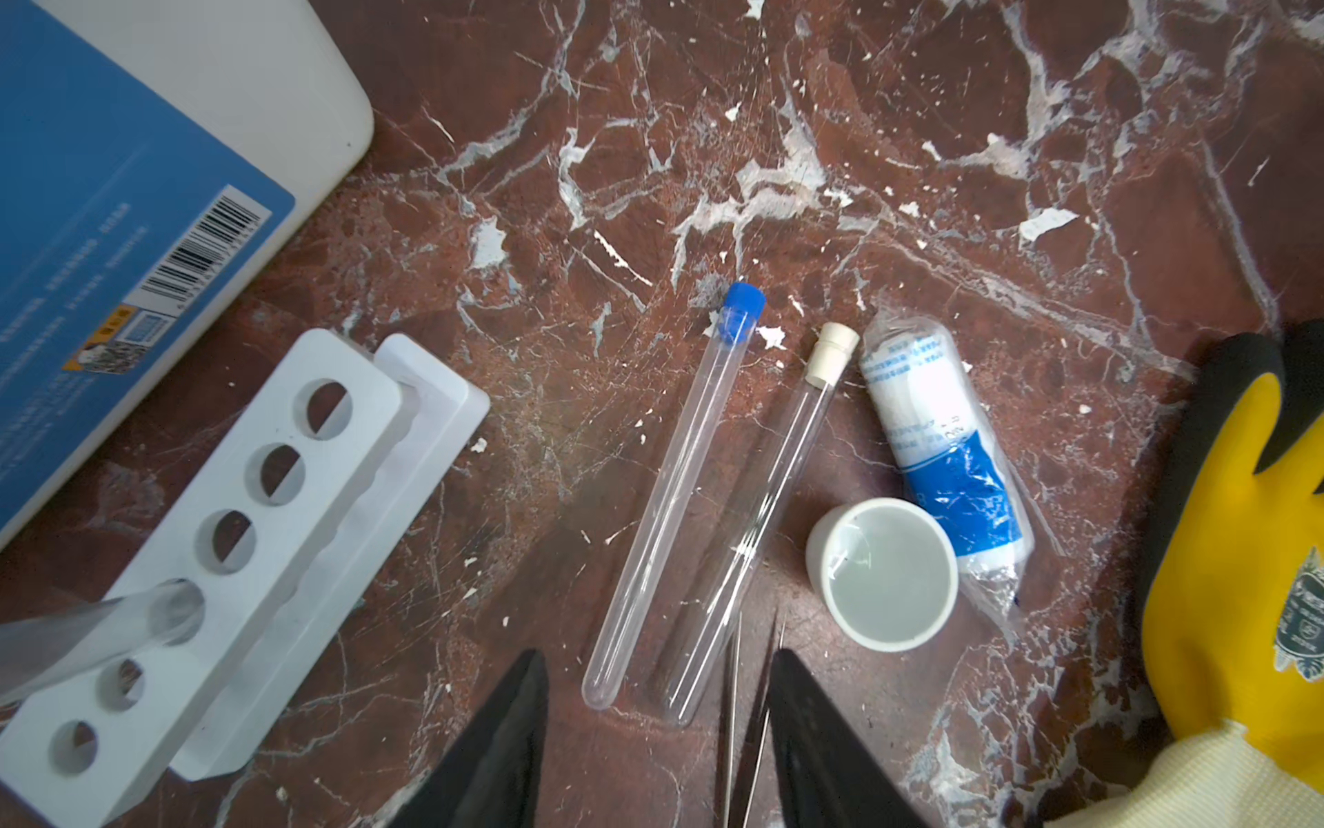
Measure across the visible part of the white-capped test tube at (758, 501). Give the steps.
Physical size ≈ 15.9 cm
Endpoints: (664, 716), (836, 324)
Size in the image = sqrt((836 - 664)^2 + (716 - 324)^2) = 428 px
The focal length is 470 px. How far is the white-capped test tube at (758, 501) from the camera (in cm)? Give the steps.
Depth = focal length * physical size / size in the image = 470 * 15.9 / 428 = 17.5 cm
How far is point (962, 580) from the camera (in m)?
0.188
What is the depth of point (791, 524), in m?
0.189
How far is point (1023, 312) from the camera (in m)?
0.202
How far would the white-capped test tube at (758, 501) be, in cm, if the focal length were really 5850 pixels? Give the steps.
Depth = focal length * physical size / size in the image = 5850 * 15.9 / 428 = 217.3 cm
